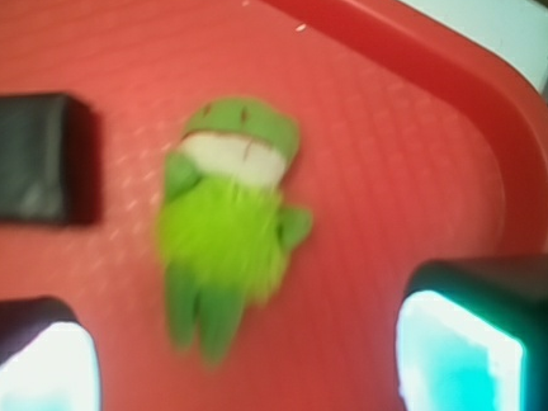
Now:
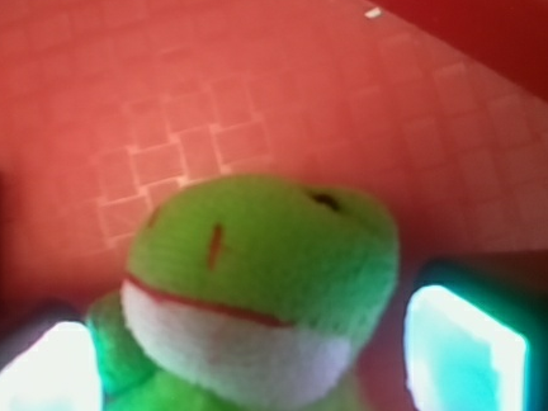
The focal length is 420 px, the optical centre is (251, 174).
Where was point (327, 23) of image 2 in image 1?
[278, 33]
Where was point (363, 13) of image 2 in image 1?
[295, 28]
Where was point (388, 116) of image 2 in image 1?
[310, 79]
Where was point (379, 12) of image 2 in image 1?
[304, 27]
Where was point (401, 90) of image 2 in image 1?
[316, 67]
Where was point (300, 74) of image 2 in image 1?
[264, 59]
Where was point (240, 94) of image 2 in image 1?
[233, 69]
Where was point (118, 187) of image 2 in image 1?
[169, 117]
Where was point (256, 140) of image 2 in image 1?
[243, 92]
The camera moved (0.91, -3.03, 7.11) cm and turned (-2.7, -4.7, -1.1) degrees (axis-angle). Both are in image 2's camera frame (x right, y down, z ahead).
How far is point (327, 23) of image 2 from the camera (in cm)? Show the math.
Match in image 1: (278, 33)
Lens distortion: small
Without the rotation = (278, 33) rotated by (2.7, 4.7, 1.1) degrees = (317, 10)
Disparity in y = 10 - 23 = -13 px
Pixels from centre = 10 - 174 = -164 px
Depth = (focal length * move down - pixels from centre * move ahead) / disparity = (420 * (-3.03) - (-164) * 7.11) / (-13) = (-1272.6 - (-1166.04)) / (-13) = -106.56 / (-13) = 8.2 cm
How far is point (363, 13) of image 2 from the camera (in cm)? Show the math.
Match in image 1: (295, 28)
Lens distortion: small
Without the rotation = (295, 28) rotated by (2.7, 4.7, 1.1) degrees = (334, 5)
Disparity in x = 334 - 363 = -29 px
Pixels from centre = 334 - 251 = 83 px
Depth = (focal length * move right - pixels from centre * move ahead) / disparity = (420 * 0.91 - 83 * 7.11) / (-29) = (382.2 - 590.13) / (-29) = -207.93 / (-29) = 7.2 cm
